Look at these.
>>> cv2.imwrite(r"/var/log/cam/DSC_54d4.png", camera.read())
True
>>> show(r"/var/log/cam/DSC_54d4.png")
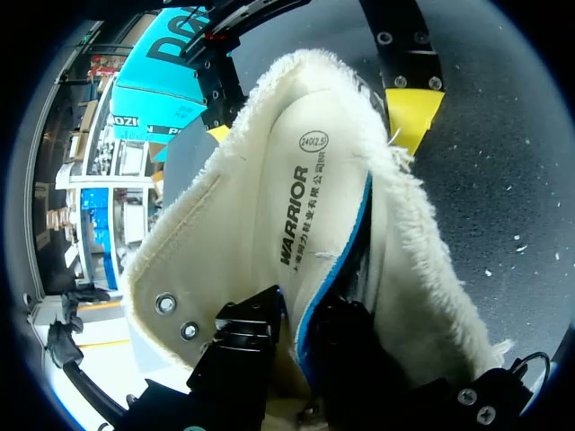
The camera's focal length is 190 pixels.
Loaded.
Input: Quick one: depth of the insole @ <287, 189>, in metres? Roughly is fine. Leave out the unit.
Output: 0.10
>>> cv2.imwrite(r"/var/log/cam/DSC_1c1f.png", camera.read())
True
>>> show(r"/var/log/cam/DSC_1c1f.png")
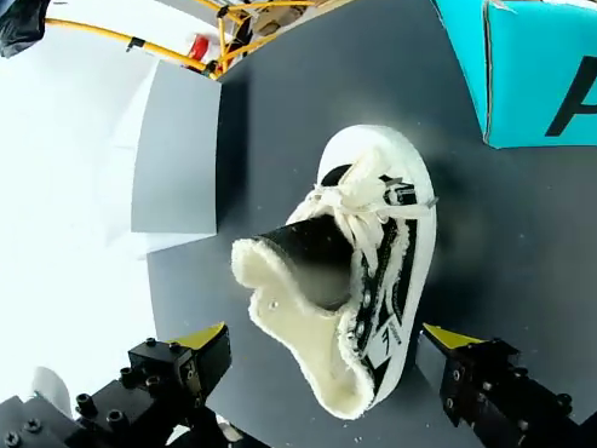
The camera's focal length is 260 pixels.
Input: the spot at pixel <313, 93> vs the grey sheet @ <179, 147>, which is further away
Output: grey sheet @ <179, 147>
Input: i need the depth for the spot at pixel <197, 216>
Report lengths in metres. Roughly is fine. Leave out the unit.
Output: 0.37
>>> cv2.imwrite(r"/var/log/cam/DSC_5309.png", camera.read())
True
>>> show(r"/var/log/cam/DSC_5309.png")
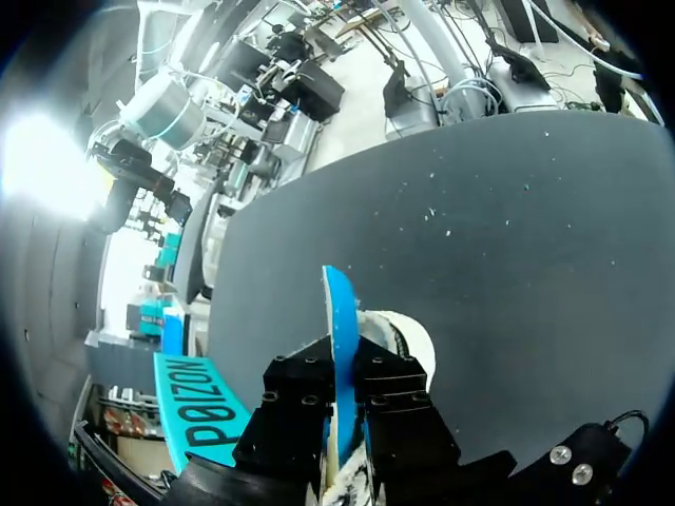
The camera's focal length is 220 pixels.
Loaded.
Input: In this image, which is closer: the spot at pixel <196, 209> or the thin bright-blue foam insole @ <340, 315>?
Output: thin bright-blue foam insole @ <340, 315>
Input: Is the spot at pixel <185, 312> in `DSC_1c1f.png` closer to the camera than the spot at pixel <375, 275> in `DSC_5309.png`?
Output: no
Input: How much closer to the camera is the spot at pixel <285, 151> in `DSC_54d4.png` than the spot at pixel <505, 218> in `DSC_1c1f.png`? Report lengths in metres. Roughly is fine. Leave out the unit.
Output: 0.05
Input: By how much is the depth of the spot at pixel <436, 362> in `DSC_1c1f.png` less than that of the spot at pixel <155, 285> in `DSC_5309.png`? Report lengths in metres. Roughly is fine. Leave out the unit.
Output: 3.64
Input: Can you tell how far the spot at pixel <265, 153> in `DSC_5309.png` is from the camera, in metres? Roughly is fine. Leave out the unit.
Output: 1.95
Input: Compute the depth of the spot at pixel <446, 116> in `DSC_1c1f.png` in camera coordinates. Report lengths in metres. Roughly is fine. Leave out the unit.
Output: 0.19
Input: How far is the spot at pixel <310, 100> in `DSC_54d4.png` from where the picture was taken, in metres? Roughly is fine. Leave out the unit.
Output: 0.09
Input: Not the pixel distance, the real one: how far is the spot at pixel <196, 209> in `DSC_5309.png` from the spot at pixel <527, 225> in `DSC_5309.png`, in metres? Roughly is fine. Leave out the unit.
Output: 1.80
